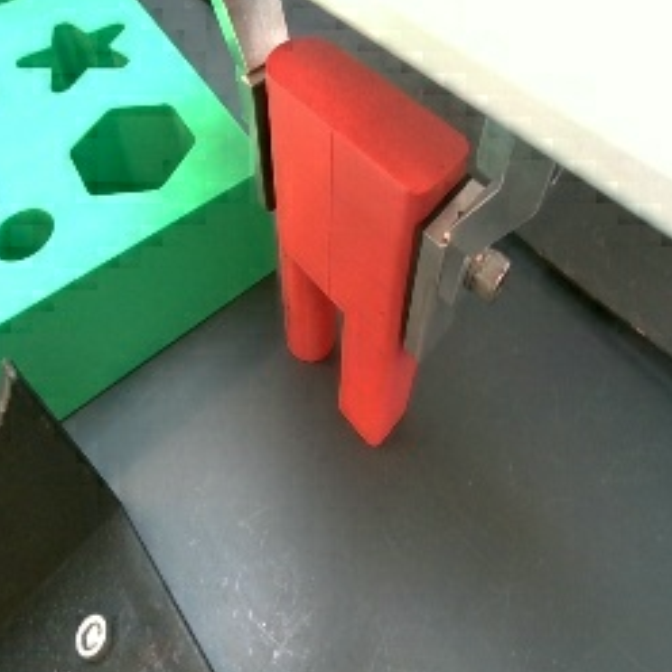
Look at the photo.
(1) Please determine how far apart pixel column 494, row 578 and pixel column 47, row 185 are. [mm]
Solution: 211 mm
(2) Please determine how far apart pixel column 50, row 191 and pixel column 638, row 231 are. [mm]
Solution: 260 mm
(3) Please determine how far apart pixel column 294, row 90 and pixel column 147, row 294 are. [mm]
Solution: 93 mm
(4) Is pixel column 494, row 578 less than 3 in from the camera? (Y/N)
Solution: N
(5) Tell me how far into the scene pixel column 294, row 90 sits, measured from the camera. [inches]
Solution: 4.7 in
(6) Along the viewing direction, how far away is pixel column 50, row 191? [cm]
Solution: 16.8 cm
